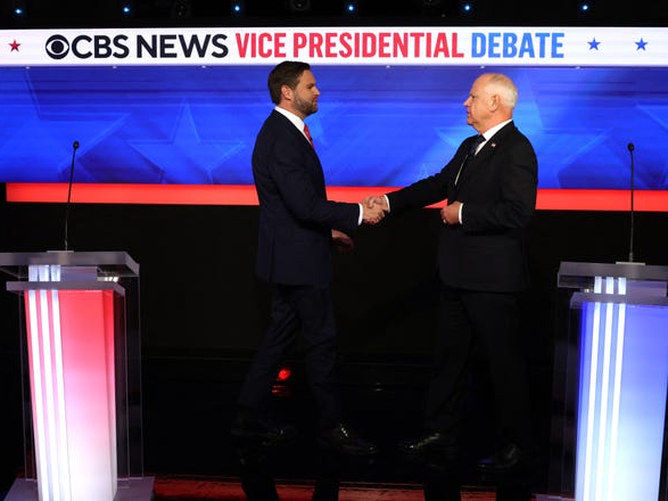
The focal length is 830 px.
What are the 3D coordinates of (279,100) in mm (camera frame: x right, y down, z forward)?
(-218, -597, 3314)

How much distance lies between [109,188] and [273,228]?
2127 mm

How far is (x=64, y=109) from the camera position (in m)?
4.99

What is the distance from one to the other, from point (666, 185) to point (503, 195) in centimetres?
216

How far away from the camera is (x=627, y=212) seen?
4.66 m

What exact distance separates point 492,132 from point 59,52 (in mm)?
2921

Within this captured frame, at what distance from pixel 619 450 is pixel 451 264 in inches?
39.0

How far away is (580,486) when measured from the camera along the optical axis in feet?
8.20

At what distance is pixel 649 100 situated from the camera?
15.5 ft

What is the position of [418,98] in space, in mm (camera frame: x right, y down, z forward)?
(490, -885, 4840)

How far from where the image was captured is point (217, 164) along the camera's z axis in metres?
4.96

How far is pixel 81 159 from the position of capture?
5.01m

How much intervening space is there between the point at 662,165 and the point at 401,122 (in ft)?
4.97

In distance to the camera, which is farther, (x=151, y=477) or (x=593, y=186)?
(x=593, y=186)

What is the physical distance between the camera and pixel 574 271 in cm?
256

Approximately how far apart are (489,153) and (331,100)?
196 centimetres

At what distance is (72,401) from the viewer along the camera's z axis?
2.48 metres

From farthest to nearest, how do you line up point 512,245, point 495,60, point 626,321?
1. point 495,60
2. point 512,245
3. point 626,321

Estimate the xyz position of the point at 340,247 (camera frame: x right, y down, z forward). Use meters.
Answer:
(0.03, -0.01, 3.50)

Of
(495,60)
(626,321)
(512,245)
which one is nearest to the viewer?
(626,321)

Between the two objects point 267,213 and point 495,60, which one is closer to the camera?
point 267,213

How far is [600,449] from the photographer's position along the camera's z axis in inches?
96.8

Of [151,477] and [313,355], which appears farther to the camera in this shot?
[313,355]
